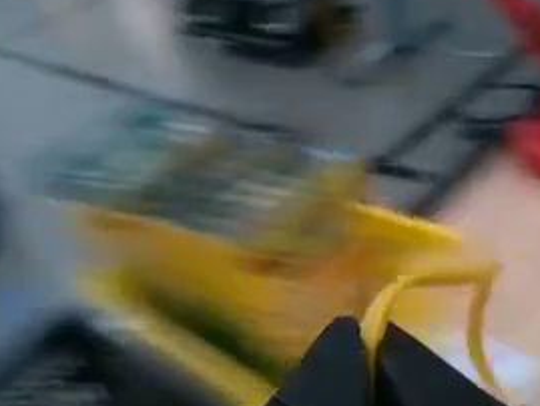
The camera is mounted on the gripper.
how far between pixel [292, 400] and pixel [372, 5]
A. 338 centimetres B. 215 centimetres C. 532 centimetres
A
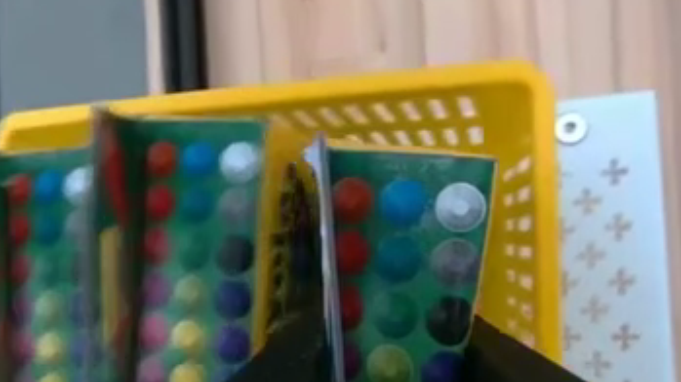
how far between pixel [506, 82] and pixel [399, 326]
A. 14 centimetres B. 7 centimetres
B
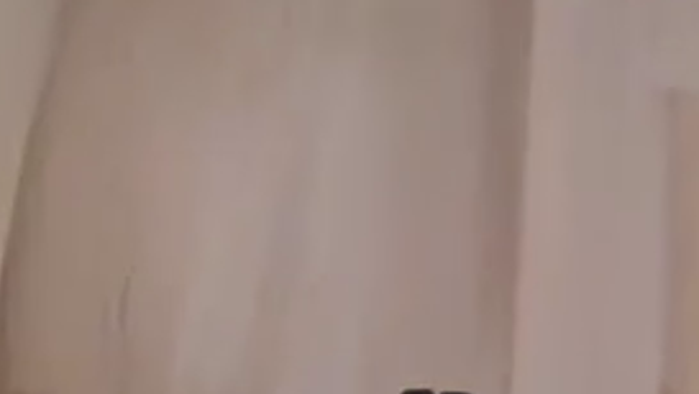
how far between pixel [257, 159] and pixel [515, 226]
A. 2 centimetres B. 4 centimetres C. 8 centimetres
C
